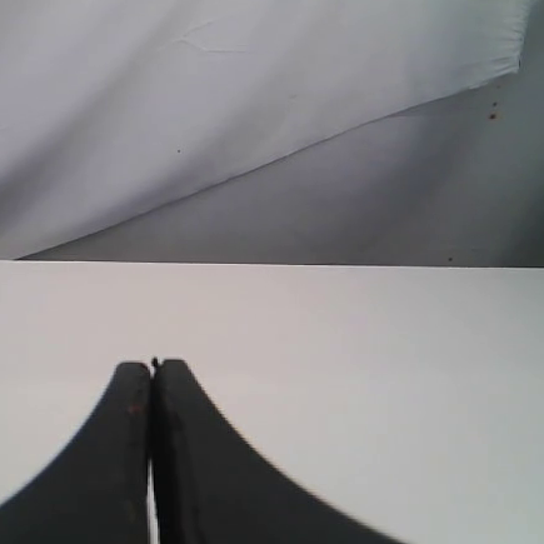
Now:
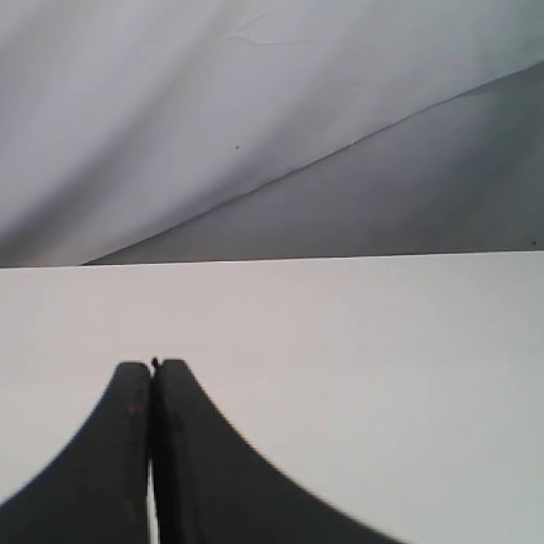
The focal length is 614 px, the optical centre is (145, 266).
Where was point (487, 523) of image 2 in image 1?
[398, 523]
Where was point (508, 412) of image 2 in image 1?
[422, 417]
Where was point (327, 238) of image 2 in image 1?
[261, 245]
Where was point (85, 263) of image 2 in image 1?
[20, 258]
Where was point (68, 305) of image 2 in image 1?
[0, 300]
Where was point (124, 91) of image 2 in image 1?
[68, 86]
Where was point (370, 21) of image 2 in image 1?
[311, 37]
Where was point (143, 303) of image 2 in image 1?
[77, 300]
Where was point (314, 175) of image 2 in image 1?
[252, 183]
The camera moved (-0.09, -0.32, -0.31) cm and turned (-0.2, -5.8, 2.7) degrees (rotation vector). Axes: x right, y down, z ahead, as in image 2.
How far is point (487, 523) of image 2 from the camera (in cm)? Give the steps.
In image 1: (398, 523)
Lens distortion: small
With the camera's turn undone = (398, 523) rotated by (0.2, 5.8, -2.7) degrees = (486, 519)
Parallax in y = 519 - 523 = -4 px, too small to triangulate
Depth ~ 35.8 cm
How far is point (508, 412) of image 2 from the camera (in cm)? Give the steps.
In image 1: (422, 417)
Lens distortion: small
With the camera's turn undone = (422, 417) rotated by (0.2, 5.8, -2.7) degrees = (508, 407)
Parallax in y = 407 - 412 = -5 px, too small to triangulate
Depth ~ 44.8 cm
